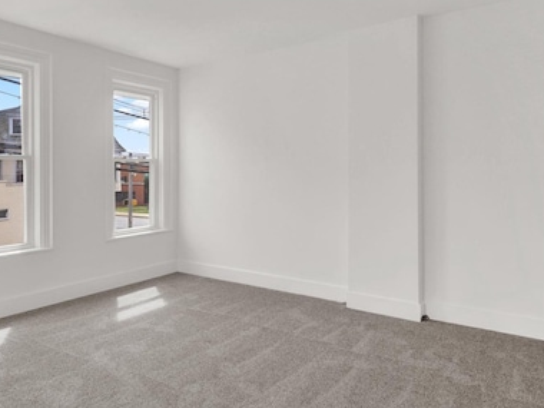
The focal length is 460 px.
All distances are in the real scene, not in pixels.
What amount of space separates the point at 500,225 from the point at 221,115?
2.91 metres

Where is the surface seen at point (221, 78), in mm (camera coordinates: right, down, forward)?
(-597, -1448, 5131)

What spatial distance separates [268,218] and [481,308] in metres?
2.06

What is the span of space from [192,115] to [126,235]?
1.64 metres

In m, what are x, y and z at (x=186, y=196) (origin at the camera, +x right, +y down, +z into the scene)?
(-1.06, -0.09, 5.50)

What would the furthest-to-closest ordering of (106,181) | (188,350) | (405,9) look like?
(106,181) > (405,9) > (188,350)

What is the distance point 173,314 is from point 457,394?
85.5 inches

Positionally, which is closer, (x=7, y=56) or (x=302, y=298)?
(x=7, y=56)

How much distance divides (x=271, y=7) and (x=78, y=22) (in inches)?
64.2

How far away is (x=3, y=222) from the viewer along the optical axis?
373cm

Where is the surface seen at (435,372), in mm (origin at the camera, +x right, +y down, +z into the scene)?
(967, 1020, 3043)

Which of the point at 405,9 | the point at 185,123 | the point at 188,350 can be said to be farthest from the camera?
the point at 185,123

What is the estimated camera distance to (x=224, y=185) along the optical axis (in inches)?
205

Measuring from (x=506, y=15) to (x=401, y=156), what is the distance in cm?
129

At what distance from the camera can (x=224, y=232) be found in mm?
5254

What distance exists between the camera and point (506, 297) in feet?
12.7

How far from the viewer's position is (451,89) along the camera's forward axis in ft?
13.0

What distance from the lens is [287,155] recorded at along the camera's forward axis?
480 cm

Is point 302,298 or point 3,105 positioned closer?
point 3,105

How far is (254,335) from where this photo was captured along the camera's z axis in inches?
138

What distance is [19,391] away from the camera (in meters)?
2.42

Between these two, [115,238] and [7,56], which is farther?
[115,238]

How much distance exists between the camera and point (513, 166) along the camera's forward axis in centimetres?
378
